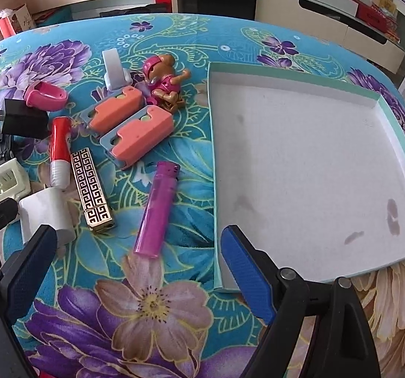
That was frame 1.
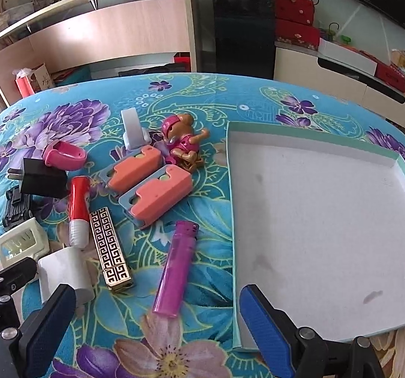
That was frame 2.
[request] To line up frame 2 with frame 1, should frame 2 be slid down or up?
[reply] up
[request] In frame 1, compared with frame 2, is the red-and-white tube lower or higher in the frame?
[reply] higher
